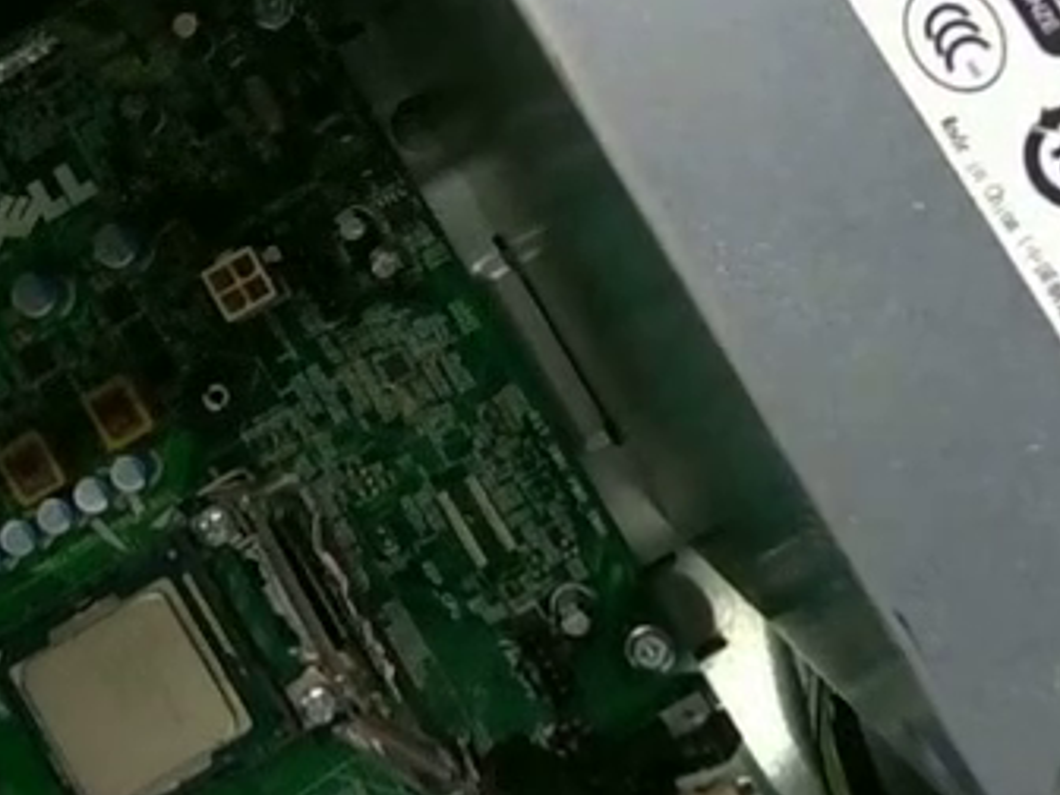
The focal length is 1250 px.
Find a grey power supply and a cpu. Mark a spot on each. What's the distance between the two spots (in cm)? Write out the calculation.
Grey power supply: at (954, 121), depth ≈ 8.2 cm
Cpu: at (118, 695), depth ≈ 21.6 cm
Offset across the image ≈ 12.4 cm
Depth offset = 21.6 - 8.2 = 13.4 cm
Straight-line distance = √(offset across the image² + depth offset²) = √(12.4² + 13.4²) = 18.3 cm
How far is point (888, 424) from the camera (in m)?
0.082
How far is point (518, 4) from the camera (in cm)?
8.4
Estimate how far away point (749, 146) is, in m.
0.083
